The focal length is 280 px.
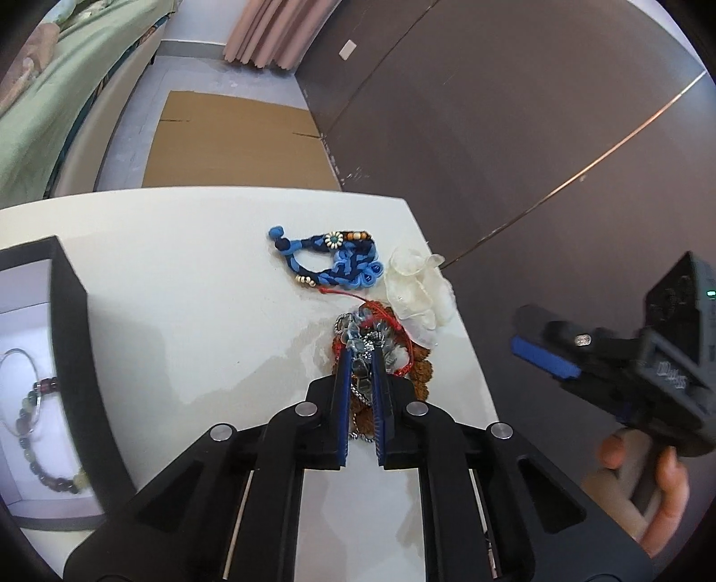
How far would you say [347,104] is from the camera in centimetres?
91.2

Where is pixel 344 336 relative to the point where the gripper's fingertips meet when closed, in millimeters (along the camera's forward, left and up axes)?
(41, 8, 4)

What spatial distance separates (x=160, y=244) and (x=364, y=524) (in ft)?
0.749

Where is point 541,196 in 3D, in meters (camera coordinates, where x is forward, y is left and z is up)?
(0.463, -0.387, 0.191)

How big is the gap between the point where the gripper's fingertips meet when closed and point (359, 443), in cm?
7.6

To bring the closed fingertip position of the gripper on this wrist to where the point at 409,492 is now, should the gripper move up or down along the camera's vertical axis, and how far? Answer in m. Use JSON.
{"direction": "down", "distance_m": 0.118}

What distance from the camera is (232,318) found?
0.504ft

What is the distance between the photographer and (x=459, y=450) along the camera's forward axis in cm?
5.8

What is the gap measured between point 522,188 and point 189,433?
25.89 inches

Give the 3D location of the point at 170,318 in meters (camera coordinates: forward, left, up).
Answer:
(0.131, 0.108, -0.018)

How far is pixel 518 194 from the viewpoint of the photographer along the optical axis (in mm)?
505

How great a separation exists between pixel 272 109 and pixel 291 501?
4.261 ft

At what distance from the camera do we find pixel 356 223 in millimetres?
248

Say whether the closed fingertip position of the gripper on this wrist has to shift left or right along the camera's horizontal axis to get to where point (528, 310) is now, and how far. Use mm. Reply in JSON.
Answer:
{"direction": "right", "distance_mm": 89}

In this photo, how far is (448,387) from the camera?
0.735ft

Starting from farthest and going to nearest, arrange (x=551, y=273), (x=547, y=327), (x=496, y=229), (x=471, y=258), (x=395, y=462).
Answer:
(x=471, y=258) > (x=496, y=229) > (x=551, y=273) > (x=547, y=327) > (x=395, y=462)

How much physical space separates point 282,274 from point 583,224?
0.556 meters

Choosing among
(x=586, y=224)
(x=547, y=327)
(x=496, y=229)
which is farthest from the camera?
(x=496, y=229)

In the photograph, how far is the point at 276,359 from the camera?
6.26 inches

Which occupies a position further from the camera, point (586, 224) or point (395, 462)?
point (586, 224)

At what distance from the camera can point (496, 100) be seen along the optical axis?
0.491m

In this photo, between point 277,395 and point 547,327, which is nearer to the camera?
point 547,327

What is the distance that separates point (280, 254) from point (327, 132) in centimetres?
104.9

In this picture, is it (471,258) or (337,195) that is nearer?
(337,195)

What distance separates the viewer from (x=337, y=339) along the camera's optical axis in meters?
0.176

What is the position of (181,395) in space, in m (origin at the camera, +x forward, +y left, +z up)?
(0.118, 0.095, -0.058)

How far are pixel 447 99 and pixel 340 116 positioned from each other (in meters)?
0.504
